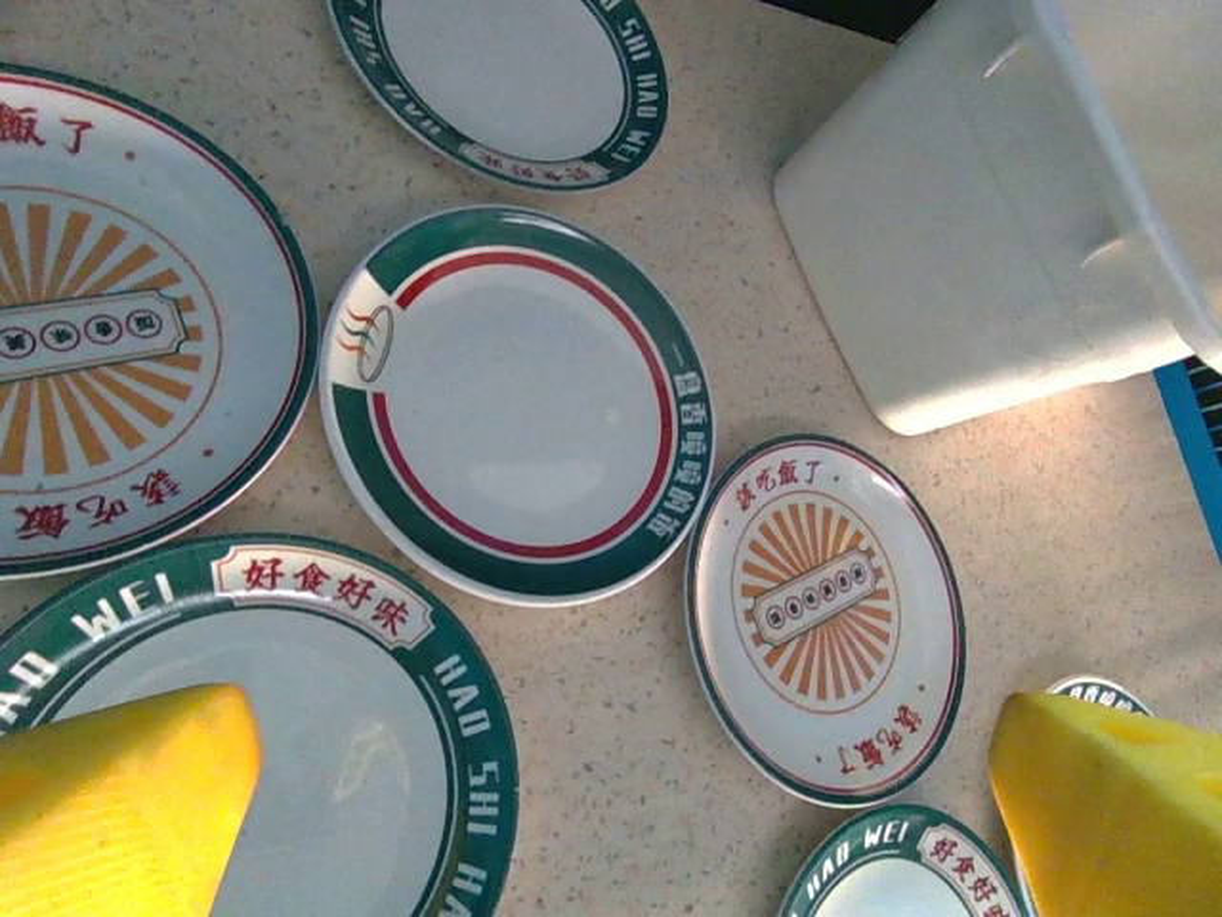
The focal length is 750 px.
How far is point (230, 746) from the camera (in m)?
0.088
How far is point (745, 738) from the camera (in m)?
0.326
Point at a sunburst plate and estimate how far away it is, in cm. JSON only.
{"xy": [825, 616], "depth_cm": 38.2}
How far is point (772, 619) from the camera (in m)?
0.366
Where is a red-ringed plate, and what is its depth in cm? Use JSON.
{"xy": [512, 402], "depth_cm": 33.1}
